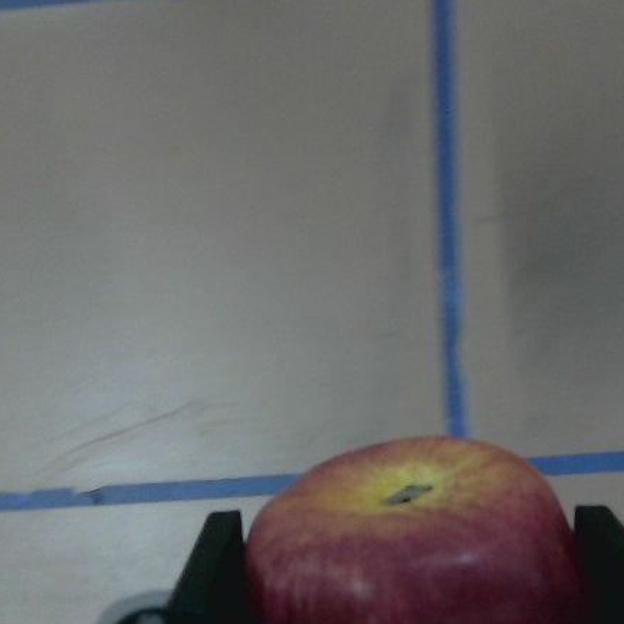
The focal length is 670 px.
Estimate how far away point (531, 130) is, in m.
0.308
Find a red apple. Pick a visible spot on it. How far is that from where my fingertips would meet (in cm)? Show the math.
Where the fingertips would meet: at (405, 534), depth ≈ 16.0 cm
Red apple: at (419, 537), depth ≈ 13.0 cm
Ahead = object depth - fingertip depth = 13.0 - 16.0 = -3.0 cm
Right of the fingertips ≈ 0.0 cm
Down from the fingertips ≈ -1.0 cm
Straight-line distance = √(ahead² + right² + down²) = √((-3.0)² + 0.0² + (-1.0)²) = 3.2 cm
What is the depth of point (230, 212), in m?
0.317
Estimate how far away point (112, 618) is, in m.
0.338
